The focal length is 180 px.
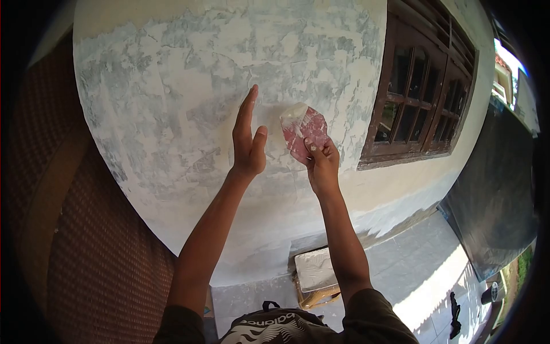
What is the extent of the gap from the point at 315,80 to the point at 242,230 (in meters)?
0.667

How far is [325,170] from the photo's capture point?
0.330m

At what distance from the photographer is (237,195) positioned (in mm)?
316

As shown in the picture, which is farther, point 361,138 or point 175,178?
point 361,138

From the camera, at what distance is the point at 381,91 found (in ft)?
1.595

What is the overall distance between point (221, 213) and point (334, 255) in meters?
0.264

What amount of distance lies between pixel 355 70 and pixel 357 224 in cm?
93.5

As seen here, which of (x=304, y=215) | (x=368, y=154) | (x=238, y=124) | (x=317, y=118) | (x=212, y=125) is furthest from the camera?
(x=304, y=215)

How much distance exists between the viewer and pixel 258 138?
26.4 cm

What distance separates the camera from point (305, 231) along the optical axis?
3.020 feet

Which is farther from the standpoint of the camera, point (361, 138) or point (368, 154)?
point (368, 154)

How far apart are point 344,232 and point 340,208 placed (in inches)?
2.17

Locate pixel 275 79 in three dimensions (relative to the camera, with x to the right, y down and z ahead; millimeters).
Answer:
(2, -233, 380)

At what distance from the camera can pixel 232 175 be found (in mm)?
318

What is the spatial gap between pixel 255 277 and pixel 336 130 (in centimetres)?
132.3

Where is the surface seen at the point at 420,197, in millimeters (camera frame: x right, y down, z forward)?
(1245, 178, 1110)

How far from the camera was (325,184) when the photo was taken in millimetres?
335

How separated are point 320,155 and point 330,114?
22.0 cm

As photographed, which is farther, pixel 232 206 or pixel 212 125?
pixel 212 125

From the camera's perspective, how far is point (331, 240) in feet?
1.183

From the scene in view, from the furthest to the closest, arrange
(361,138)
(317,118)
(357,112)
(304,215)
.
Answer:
(304,215) → (361,138) → (357,112) → (317,118)

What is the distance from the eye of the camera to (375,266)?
1.399 meters

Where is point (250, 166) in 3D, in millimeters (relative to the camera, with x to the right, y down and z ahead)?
(-41, -17, 294)
